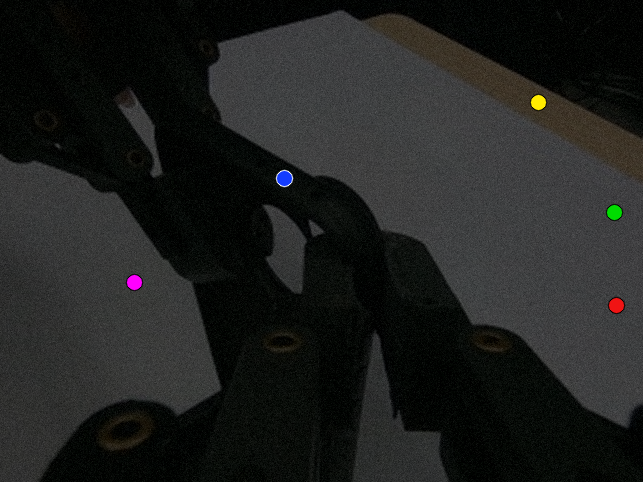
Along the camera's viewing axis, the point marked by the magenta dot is 12 in out.
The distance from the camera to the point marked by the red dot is 11 in.
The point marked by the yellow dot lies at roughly 19 in from the camera.
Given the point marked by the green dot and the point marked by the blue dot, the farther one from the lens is the point marked by the green dot.
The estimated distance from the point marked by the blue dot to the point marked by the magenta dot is 9 in.
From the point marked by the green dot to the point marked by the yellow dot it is 8 in.
